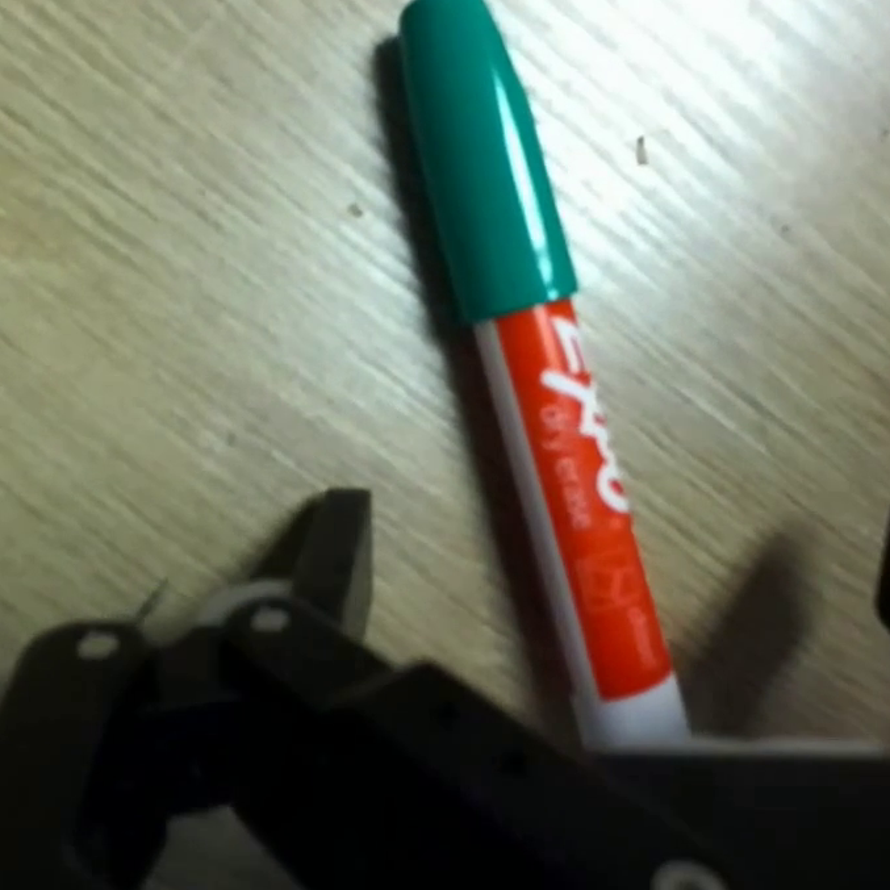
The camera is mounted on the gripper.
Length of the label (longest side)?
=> I'd say 6.5 centimeters.
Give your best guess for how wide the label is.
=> Around 1.3 centimeters, I'd say.
